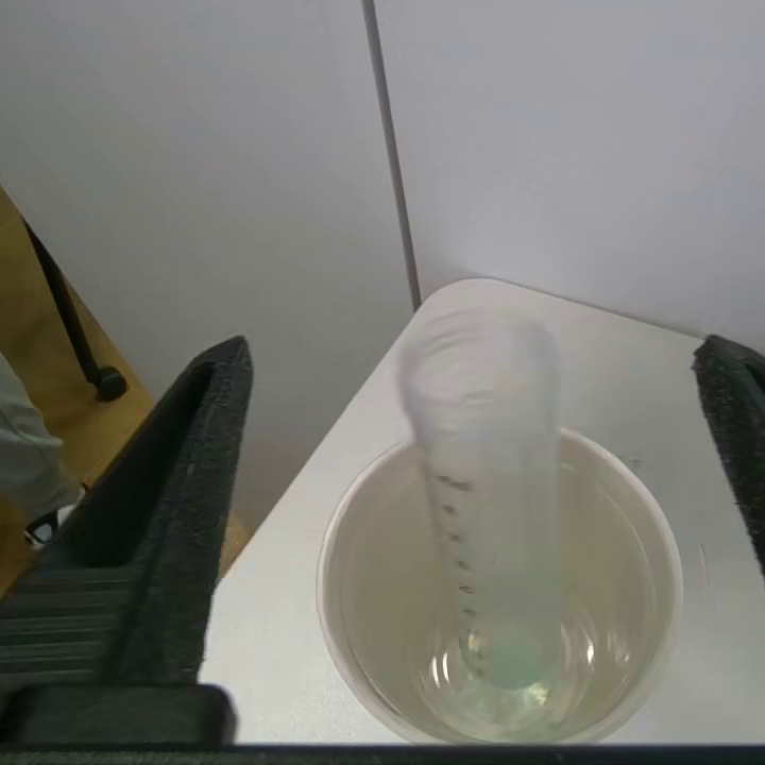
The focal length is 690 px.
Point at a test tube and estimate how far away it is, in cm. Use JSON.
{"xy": [479, 359], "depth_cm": 29.7}
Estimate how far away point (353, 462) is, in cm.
30.1
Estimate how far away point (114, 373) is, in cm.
147.5
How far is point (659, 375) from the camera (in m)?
0.304
